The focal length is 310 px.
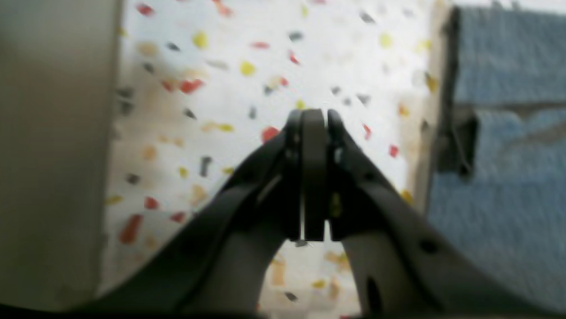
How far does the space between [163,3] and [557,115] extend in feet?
0.946

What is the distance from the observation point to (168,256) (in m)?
0.065

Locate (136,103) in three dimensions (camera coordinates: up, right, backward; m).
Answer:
(0.038, -0.099, -0.217)

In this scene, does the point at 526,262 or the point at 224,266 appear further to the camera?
the point at 526,262

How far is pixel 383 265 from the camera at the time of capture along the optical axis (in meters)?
0.070

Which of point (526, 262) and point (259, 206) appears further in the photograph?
point (526, 262)

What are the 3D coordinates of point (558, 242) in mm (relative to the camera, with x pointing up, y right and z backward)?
(-60, 200, -204)

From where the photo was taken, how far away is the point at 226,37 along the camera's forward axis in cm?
21.5

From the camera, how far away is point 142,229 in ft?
0.725

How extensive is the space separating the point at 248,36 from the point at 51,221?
192 millimetres

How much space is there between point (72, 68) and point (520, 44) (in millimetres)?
314

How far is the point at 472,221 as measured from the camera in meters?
0.209

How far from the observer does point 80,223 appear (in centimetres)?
23.2

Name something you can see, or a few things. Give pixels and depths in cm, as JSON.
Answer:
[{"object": "speckled table", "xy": [283, 26], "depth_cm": 21.2}]

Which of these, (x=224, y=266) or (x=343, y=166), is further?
(x=343, y=166)

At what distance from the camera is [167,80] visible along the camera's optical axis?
21.6 centimetres

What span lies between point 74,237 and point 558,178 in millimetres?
350

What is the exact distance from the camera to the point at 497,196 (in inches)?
8.10
